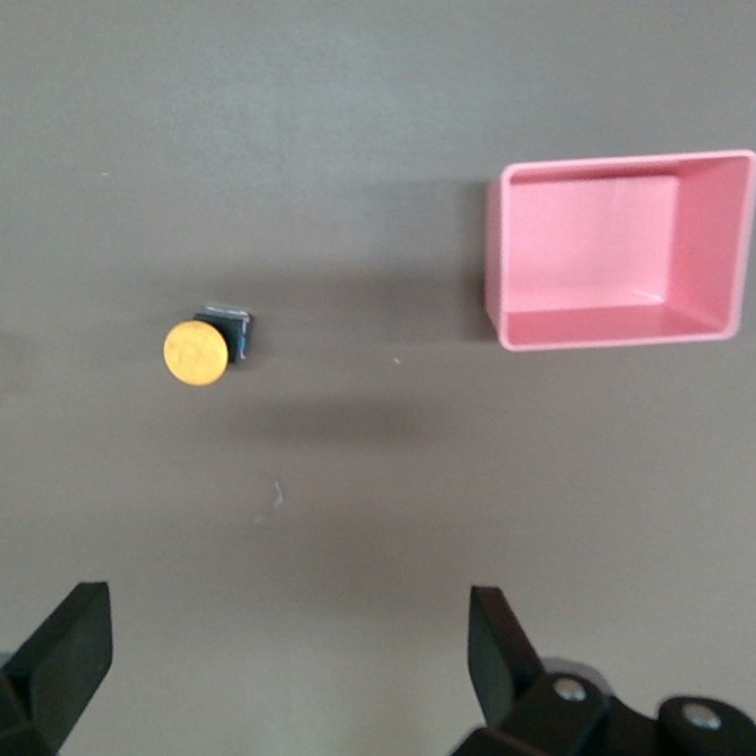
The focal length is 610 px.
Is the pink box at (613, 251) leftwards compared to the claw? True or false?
false

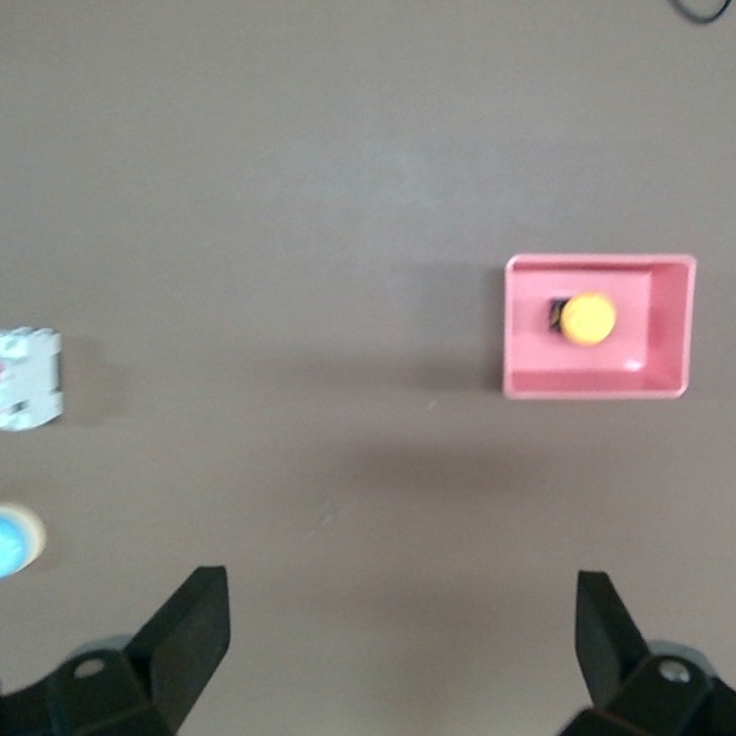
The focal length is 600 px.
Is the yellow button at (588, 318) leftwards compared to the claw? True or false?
false

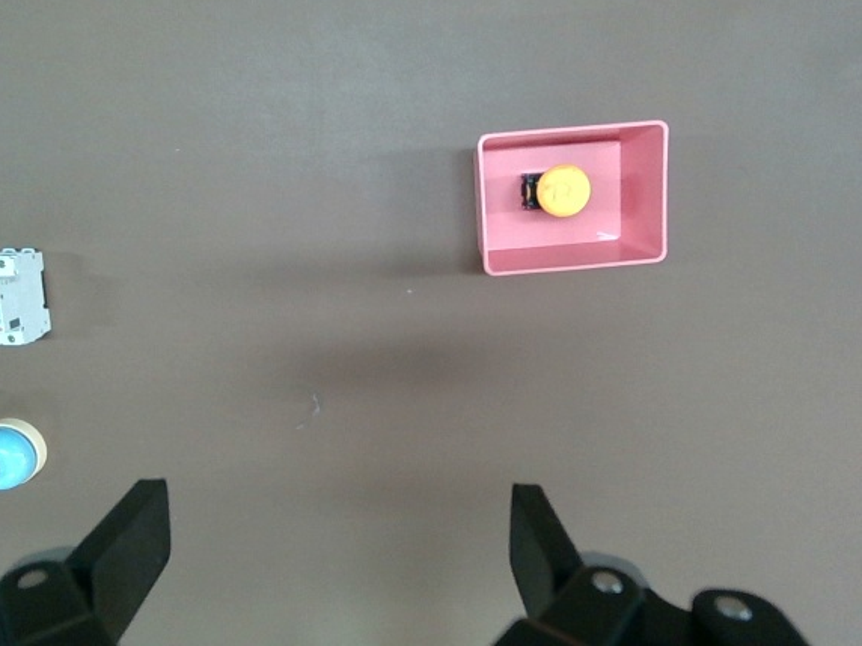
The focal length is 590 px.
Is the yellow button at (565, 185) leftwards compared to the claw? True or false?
false

